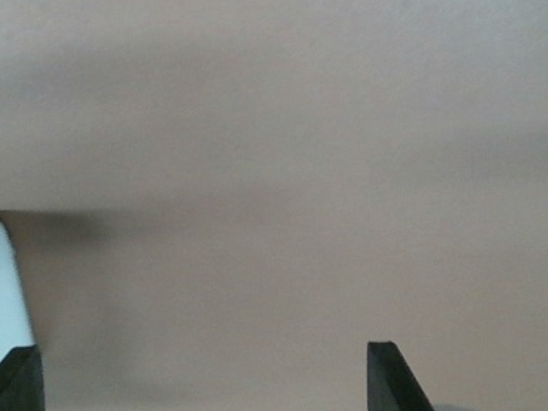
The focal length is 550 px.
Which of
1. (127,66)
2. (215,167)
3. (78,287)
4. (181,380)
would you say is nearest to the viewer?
(127,66)

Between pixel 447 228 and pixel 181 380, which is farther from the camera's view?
pixel 181 380

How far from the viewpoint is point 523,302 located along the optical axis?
40.1 centimetres

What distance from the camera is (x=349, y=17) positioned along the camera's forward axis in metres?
0.334

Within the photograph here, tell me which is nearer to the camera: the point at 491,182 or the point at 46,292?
the point at 491,182

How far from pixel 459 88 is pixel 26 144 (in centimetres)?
28.7

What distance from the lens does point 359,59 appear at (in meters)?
0.342

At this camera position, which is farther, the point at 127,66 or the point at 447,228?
the point at 447,228

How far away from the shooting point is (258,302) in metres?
0.402

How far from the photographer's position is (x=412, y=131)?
0.359 metres

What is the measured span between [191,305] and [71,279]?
8.9cm

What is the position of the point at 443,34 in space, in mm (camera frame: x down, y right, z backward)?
(-106, 105, -338)

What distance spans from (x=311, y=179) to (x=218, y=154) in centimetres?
6.4

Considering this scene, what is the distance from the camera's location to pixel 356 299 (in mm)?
400

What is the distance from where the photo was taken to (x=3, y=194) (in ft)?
1.229

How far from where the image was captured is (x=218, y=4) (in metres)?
0.331

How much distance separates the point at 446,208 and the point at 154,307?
0.216m

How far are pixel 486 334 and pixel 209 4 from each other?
0.978ft

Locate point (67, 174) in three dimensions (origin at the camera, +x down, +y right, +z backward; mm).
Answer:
(-21, -141, -369)

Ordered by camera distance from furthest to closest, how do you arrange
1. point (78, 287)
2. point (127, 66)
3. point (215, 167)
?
point (78, 287)
point (215, 167)
point (127, 66)

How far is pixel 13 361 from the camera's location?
0.137 m

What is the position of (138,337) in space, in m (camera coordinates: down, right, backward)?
(0.098, -0.101, -0.413)

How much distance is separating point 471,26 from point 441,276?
169mm
